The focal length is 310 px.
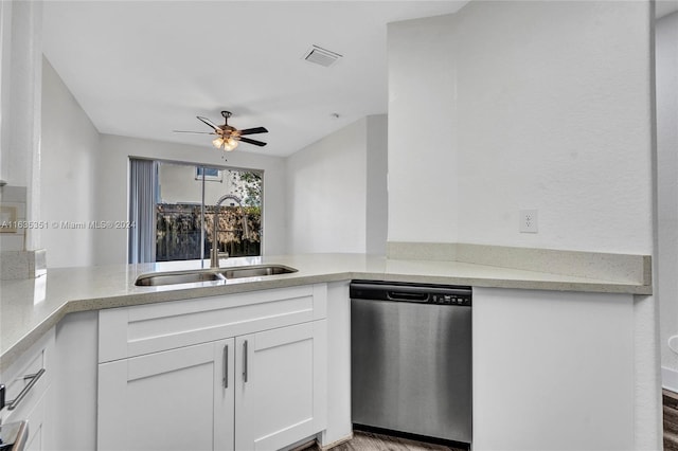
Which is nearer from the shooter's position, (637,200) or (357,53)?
(637,200)

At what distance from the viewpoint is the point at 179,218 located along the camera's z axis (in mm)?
5836

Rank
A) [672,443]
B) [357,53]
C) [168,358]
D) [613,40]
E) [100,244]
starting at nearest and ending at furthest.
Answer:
[168,358] → [613,40] → [672,443] → [357,53] → [100,244]

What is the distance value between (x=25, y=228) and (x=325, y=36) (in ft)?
7.29

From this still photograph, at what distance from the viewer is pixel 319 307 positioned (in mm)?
1497

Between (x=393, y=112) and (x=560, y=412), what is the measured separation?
1.91 m

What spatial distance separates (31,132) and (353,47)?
2175 mm

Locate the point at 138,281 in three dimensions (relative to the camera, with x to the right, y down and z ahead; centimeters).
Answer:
(-90, 25, 140)

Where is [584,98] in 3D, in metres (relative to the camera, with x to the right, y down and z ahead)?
(1.11, -0.57, 1.42)

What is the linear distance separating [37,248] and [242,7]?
1876mm

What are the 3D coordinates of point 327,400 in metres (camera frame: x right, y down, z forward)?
(-0.05, 0.86, 1.54)

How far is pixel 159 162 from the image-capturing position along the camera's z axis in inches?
219

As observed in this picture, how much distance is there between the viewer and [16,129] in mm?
1349

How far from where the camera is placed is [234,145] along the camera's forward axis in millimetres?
4020

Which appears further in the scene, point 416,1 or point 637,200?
point 416,1

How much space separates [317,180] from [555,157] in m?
4.08

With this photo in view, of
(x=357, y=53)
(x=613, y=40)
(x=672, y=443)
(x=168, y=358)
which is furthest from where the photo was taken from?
(x=357, y=53)

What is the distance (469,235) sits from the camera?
6.49 feet

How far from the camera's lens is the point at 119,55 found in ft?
8.92

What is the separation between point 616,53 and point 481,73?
0.70 meters

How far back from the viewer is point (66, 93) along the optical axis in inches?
129

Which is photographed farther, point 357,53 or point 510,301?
point 357,53

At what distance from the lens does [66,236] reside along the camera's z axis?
3.34 metres
